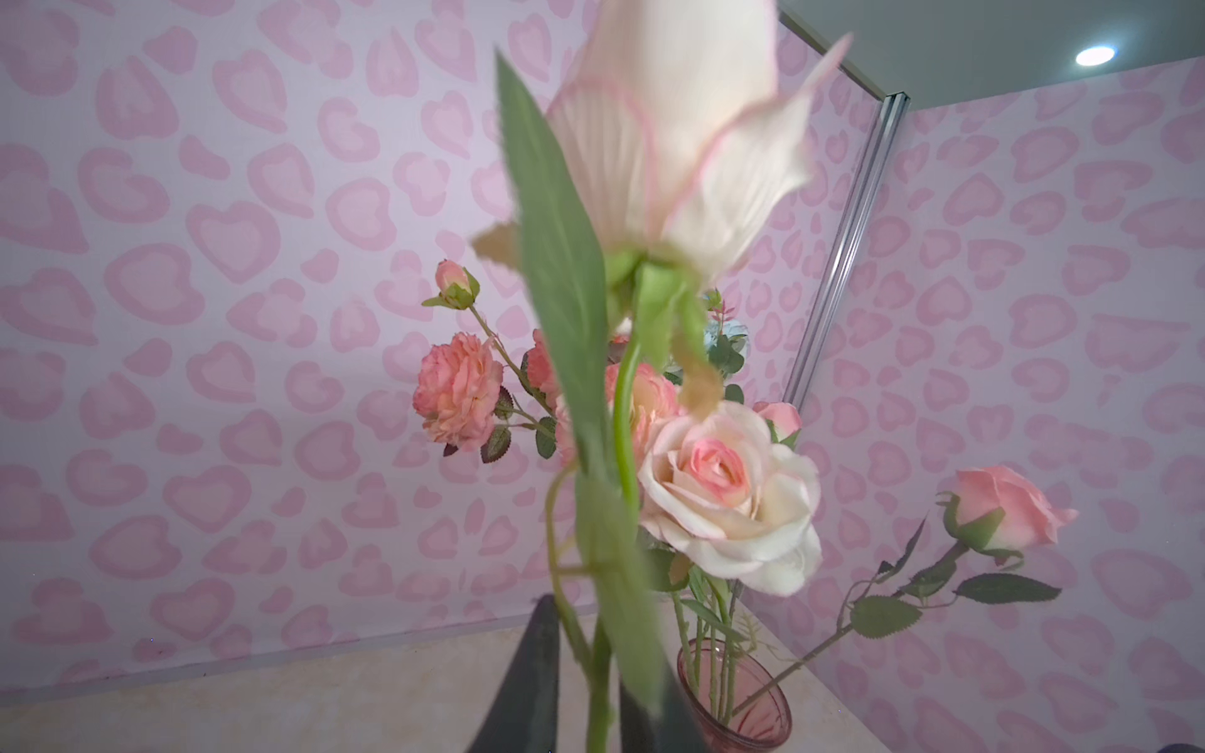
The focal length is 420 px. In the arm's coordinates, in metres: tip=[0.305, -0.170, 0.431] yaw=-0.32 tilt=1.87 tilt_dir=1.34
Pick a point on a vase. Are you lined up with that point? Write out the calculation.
Vase: pixel (759, 728)
Where the gripper would land if lowered straight down: (589, 613)
Offset right in the image ~ 0.206 m
Offset up in the image ~ 0.222 m, after correcting for the viewing angle (in raw pixels, the point is below the landing spot)
Image right, in the arm's axes = (cos(yaw), sin(yaw)) = (cos(-0.32), sin(-0.32)) = (0.949, -0.315)
Image up, in the arm's axes = (-sin(yaw), cos(yaw)) = (0.315, 0.949)
Move = offset right * image right + offset up * image up = 0.206 * (0.949, -0.315) + 0.222 * (0.315, 0.949) = (0.265, 0.146) m
New position = tip + move = (0.305, -0.170) + (0.265, 0.146) = (0.570, -0.024) m
Length of the move = sqrt(0.265**2 + 0.146**2) = 0.303 m
Lined up (within 0.02 m)? 0.303 >= 0.02, so no
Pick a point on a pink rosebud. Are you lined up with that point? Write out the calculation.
Pink rosebud: pixel (993, 487)
Where the gripper would land if lowered straight down: (589, 613)
Offset right in the image ~ 0.287 m
Offset up in the image ~ 0.194 m
Image right, in the arm's axes = (cos(yaw), sin(yaw)) = (cos(-0.32), sin(-0.32)) = (0.949, -0.315)
Image up, in the arm's axes = (-sin(yaw), cos(yaw)) = (0.315, 0.949)
Move = offset right * image right + offset up * image up = 0.287 * (0.949, -0.315) + 0.194 * (0.315, 0.949) = (0.333, 0.094) m
New position = tip + move = (0.305, -0.170) + (0.333, 0.094) = (0.638, -0.076) m
Length of the move = sqrt(0.333**2 + 0.094**2) = 0.346 m
Lined up (within 0.02 m)? 0.346 >= 0.02, so no
